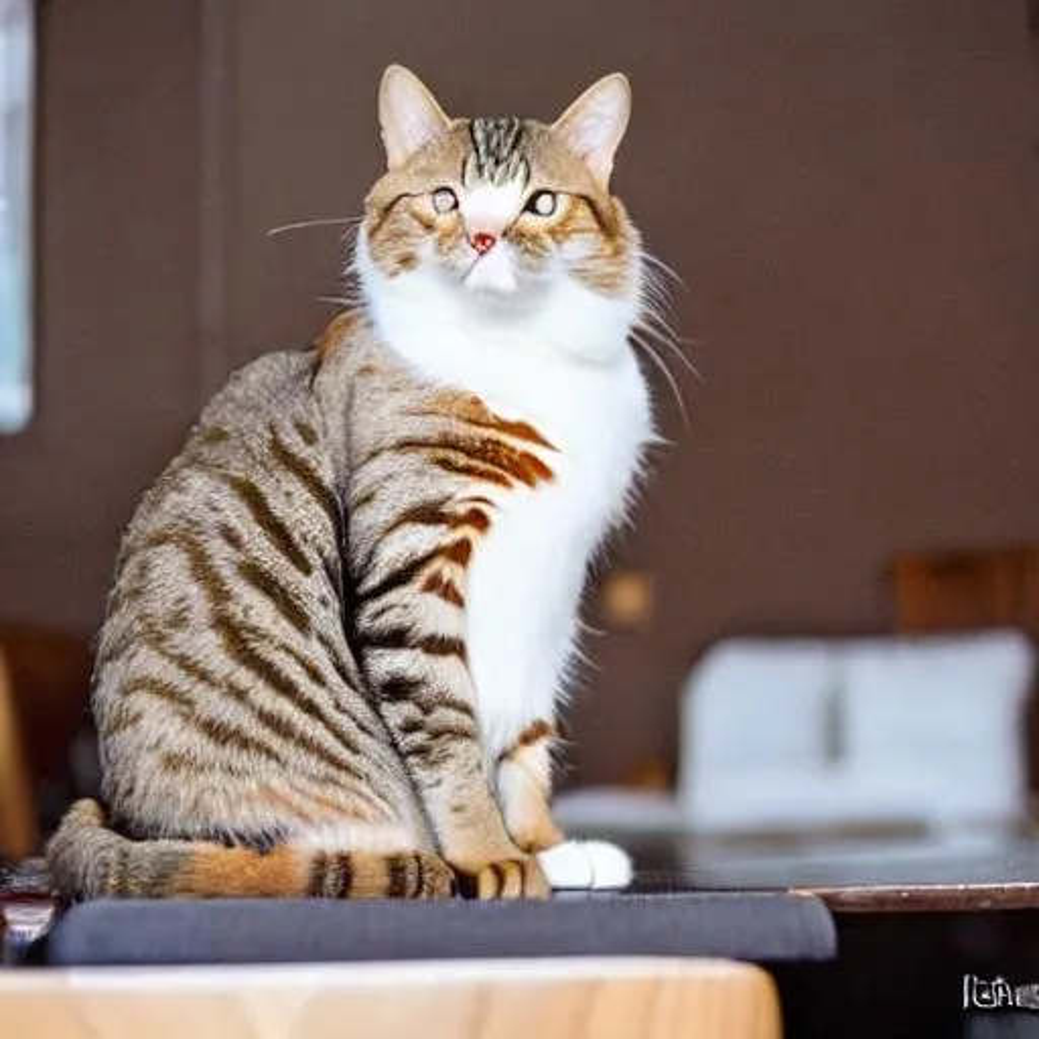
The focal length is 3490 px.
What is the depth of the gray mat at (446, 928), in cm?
125.8
